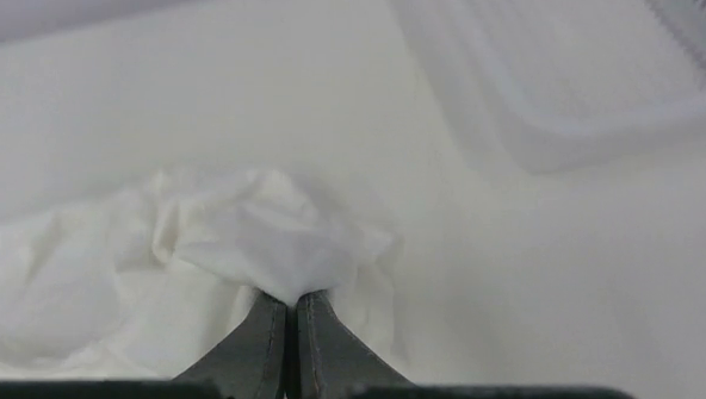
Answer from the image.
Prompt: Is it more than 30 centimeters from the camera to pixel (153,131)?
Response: yes

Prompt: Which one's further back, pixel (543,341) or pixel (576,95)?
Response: pixel (576,95)

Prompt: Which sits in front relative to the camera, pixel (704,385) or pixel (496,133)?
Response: pixel (704,385)

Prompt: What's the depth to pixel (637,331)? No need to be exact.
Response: 35 centimeters

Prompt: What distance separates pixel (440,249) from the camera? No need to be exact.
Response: 39 centimeters

